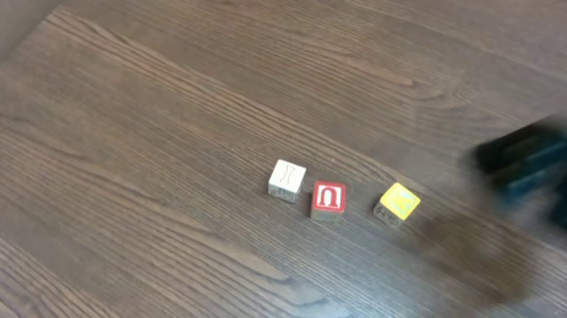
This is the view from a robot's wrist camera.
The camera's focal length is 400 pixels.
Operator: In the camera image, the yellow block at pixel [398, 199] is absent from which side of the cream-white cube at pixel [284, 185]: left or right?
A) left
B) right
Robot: A)
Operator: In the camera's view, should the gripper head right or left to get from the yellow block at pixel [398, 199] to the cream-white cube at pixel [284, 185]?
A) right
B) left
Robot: B)
